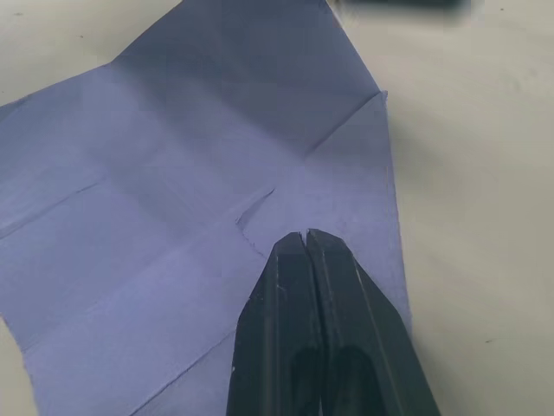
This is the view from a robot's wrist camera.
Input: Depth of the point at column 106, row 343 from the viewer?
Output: 93 millimeters
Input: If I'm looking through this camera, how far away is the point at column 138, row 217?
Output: 121 millimeters
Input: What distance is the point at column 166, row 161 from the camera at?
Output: 136 millimeters
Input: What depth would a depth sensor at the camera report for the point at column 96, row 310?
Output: 100 millimeters
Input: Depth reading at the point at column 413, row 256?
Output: 101 millimeters
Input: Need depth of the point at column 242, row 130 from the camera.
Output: 139 millimeters
